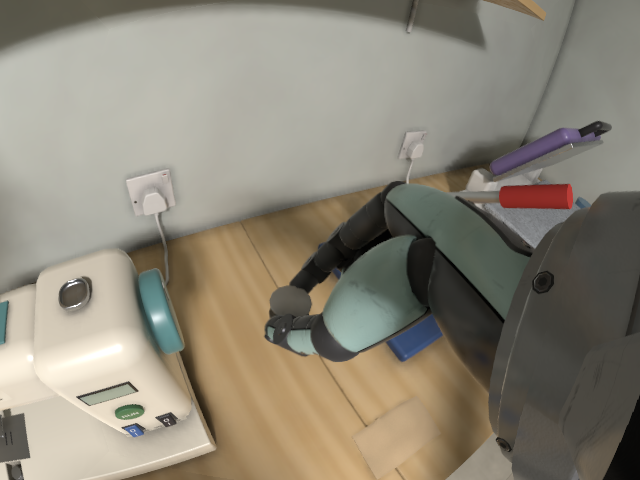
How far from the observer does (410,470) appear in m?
0.360

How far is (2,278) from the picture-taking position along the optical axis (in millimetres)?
412

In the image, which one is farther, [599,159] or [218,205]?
[599,159]

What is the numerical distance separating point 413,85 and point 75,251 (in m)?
0.856

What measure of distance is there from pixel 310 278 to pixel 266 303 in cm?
41.5

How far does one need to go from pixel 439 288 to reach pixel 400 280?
11 mm

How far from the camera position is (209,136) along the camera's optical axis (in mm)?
523

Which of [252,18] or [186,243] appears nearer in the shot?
[252,18]

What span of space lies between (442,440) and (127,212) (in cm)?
69.0

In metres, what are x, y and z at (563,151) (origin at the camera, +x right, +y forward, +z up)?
(0.533, 0.518, 0.194)

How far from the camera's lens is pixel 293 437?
15.16 inches

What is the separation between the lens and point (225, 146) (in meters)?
0.555

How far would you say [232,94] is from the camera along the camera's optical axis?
49.1 cm

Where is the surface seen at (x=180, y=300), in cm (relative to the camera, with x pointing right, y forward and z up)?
(-25.4, 52.1, -11.0)

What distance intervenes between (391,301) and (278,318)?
7.1 cm

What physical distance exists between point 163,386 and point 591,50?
1.663 meters

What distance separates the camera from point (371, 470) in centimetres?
35.5

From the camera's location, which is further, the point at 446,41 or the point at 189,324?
the point at 446,41

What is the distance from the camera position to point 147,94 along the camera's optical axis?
0.408 metres

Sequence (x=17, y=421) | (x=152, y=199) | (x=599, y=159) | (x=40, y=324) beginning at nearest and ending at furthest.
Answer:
(x=40, y=324) < (x=17, y=421) < (x=152, y=199) < (x=599, y=159)

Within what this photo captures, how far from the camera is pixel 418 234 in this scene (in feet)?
0.276

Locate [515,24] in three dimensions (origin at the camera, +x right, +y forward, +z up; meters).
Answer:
(0.621, 0.686, 0.685)

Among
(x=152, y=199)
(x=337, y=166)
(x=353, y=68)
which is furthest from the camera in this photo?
(x=337, y=166)
